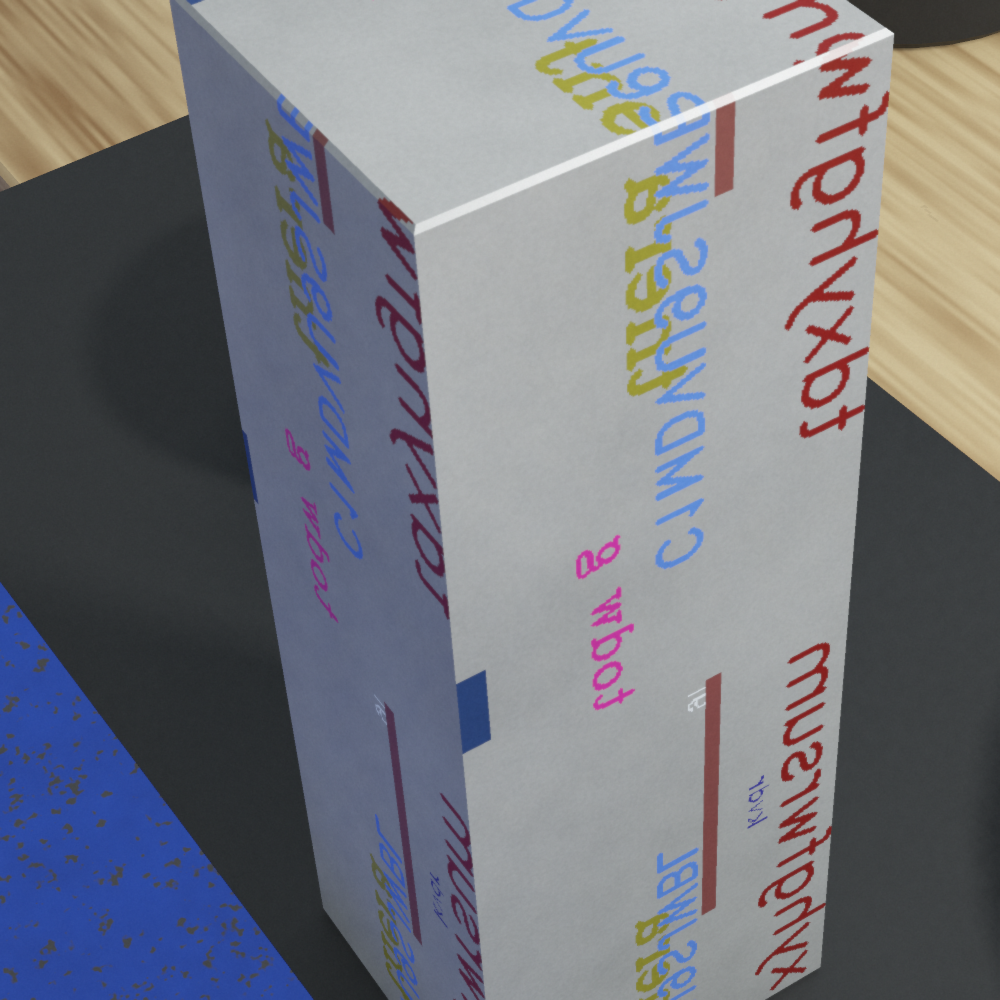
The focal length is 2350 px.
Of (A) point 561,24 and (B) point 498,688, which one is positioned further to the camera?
(B) point 498,688

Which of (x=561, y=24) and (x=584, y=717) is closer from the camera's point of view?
(x=561, y=24)

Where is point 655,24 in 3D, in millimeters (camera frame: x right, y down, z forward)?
(21, -63, 313)

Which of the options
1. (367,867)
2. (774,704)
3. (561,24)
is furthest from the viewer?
(367,867)

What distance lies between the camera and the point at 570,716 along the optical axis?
1.187 feet

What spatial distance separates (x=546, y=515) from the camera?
0.330 meters

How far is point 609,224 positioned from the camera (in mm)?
302

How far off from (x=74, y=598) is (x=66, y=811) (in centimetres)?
118.0

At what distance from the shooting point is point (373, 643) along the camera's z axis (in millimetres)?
368

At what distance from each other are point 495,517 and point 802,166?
63mm

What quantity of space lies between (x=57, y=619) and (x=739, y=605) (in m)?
0.217

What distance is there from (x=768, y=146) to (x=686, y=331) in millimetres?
29

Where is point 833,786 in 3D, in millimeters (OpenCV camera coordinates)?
(59, 51, 419)

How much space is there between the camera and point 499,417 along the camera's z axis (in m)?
0.312

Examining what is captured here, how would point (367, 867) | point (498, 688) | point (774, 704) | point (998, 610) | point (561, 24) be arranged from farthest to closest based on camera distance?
point (998, 610)
point (367, 867)
point (774, 704)
point (498, 688)
point (561, 24)

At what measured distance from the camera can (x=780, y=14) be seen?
31.3 centimetres

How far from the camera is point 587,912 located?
398 mm

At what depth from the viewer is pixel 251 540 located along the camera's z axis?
0.552 meters

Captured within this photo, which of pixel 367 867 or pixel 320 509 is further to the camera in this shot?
pixel 367 867

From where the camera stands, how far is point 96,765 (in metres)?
1.714

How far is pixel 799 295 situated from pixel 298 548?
98 mm

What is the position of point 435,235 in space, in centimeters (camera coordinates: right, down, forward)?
(-0.8, -3.2, 28.6)

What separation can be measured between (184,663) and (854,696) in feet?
0.485
